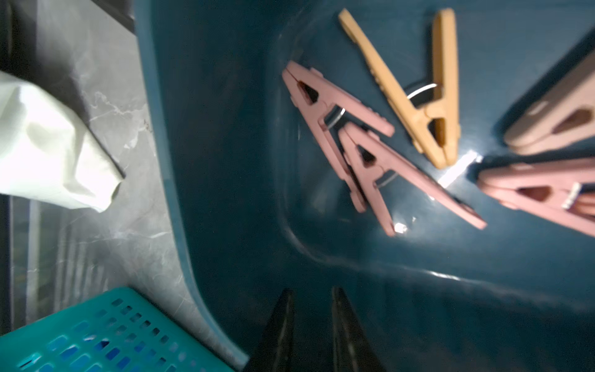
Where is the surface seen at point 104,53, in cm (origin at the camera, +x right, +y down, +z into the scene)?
(-13.7, -8.0, 14.1)

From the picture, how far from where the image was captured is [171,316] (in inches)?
8.18

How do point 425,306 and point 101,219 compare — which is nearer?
point 425,306

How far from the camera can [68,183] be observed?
15.6cm

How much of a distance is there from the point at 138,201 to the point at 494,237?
9.66 inches

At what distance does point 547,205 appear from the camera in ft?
0.283

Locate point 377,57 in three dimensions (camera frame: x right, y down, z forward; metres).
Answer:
(0.030, -0.050, 0.090)

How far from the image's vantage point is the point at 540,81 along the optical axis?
0.083 metres

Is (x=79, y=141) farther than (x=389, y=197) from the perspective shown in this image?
Yes

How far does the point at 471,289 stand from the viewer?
0.372 feet

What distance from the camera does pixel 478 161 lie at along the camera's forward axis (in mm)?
97

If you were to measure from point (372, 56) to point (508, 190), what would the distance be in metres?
0.080

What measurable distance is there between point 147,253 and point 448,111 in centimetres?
24.7

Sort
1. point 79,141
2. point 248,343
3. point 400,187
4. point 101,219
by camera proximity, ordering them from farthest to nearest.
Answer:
point 101,219
point 79,141
point 400,187
point 248,343

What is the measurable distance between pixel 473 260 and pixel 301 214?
9.5 cm

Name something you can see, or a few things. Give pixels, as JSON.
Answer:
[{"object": "dark blue bin", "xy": [225, 161]}]

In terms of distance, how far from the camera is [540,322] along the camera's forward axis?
0.102 m

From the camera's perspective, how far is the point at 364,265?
0.414 feet
